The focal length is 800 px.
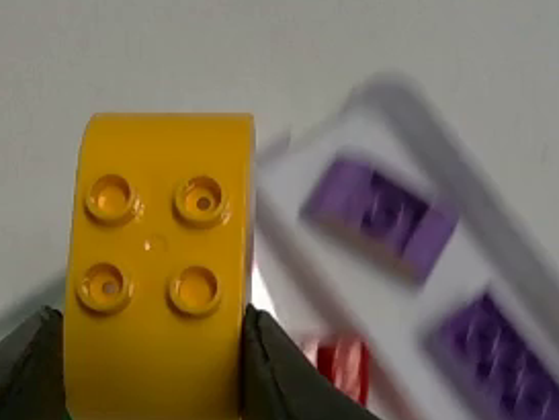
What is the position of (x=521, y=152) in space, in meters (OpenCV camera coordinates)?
(0.112, -0.027, 0.393)

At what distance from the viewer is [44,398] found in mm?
115

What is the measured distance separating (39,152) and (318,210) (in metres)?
0.129

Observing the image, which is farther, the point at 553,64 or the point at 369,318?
the point at 553,64

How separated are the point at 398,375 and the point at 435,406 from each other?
2.0 cm

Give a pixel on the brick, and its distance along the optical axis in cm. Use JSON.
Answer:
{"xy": [158, 269], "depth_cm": 14.1}

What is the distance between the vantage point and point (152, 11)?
38.7 centimetres

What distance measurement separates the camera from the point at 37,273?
0.346 m

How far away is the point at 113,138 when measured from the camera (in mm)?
146

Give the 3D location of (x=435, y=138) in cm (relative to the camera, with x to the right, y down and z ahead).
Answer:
(6.7, -3.1, 36.1)

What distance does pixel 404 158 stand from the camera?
1.245 ft

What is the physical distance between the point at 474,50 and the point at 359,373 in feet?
0.592

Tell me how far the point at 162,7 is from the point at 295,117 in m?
0.084

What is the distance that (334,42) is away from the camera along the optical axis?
1.297ft

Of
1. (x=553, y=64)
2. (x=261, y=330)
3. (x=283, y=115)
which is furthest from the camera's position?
(x=553, y=64)

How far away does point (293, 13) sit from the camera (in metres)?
0.396

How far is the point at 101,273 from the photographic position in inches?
5.57

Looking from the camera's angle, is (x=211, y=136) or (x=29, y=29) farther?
(x=29, y=29)
